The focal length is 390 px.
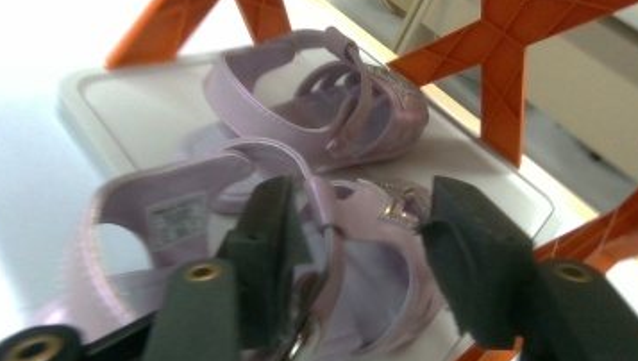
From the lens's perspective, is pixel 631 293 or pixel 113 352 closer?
pixel 113 352

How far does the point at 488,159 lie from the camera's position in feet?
0.990

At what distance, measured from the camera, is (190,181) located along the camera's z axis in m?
0.131

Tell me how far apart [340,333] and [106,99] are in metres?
0.170

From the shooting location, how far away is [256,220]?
0.081 m

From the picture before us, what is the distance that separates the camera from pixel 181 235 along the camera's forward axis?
0.145 m

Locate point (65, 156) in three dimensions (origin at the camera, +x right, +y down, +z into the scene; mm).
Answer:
(-121, -11, 186)

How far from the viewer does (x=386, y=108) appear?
0.222 m

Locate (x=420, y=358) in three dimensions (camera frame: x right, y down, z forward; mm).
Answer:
(44, 77, 167)

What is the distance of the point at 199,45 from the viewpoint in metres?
0.288

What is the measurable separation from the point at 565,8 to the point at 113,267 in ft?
0.975

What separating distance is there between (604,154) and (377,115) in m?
1.721

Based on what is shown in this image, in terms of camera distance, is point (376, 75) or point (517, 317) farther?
point (376, 75)

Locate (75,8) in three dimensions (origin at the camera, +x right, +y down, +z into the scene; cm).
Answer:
(-16.9, -12.0, 27.2)

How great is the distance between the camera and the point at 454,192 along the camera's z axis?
9.1cm

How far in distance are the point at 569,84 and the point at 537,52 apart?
179 millimetres

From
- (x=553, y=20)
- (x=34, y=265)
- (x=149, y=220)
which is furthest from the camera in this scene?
(x=553, y=20)

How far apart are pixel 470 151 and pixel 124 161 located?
0.242 meters

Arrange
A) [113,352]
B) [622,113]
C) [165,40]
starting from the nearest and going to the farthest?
[113,352] < [165,40] < [622,113]

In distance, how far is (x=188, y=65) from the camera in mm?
251

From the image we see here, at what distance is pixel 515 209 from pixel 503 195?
0.52 inches

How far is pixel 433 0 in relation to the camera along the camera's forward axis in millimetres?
1573

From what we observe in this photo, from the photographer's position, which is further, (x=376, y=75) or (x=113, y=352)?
(x=376, y=75)
